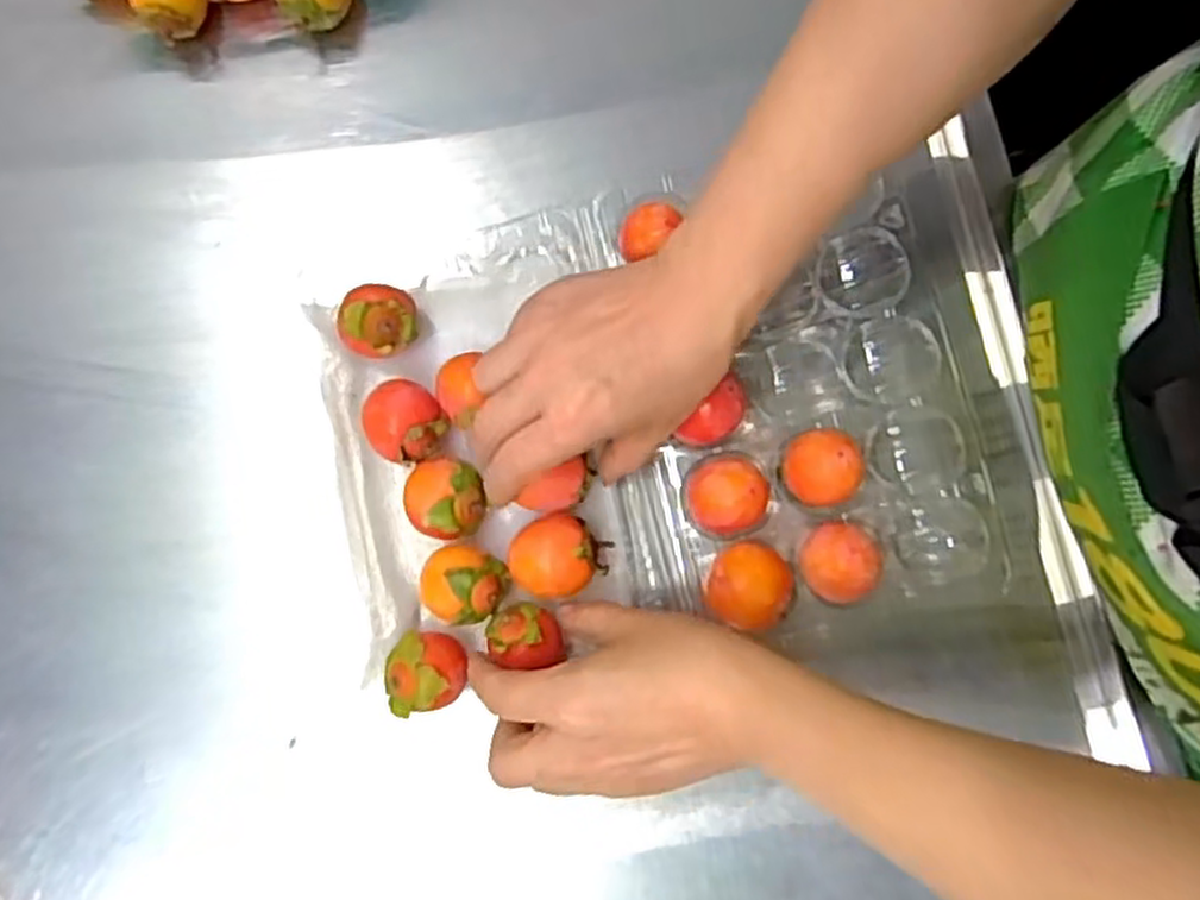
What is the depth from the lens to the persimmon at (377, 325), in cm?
46.5
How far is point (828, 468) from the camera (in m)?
0.423
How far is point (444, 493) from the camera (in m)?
0.435
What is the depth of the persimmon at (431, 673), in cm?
44.0
